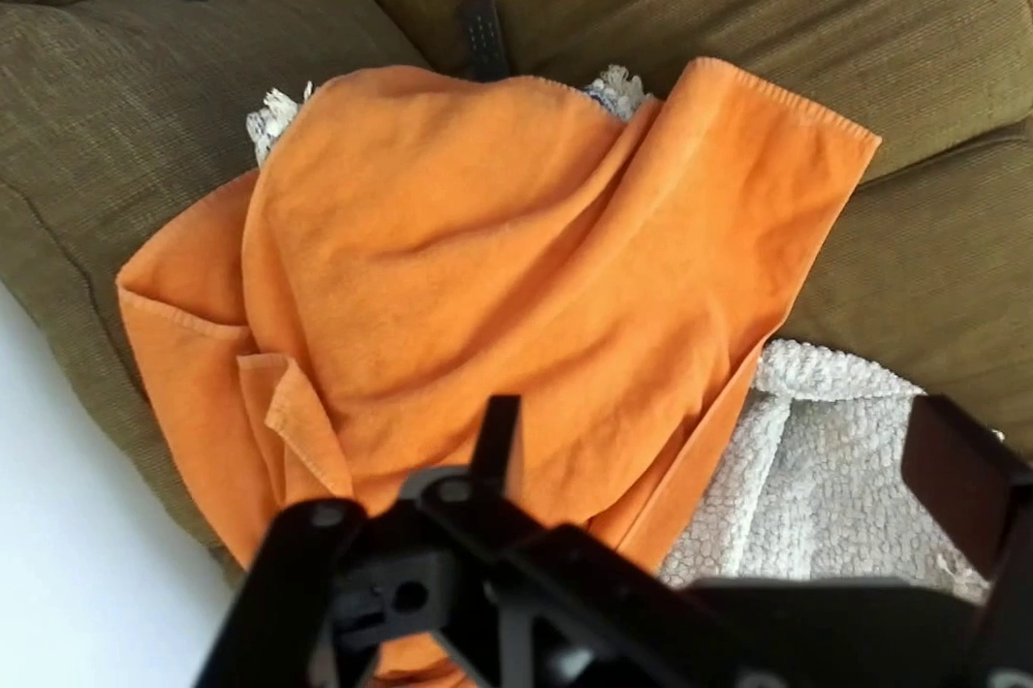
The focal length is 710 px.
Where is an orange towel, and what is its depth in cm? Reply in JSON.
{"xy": [501, 243], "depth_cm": 62.2}
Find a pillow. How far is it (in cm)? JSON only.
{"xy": [272, 123], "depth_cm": 60.3}
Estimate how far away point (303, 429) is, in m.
0.586
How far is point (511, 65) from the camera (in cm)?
84.8
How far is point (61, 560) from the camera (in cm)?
69.7
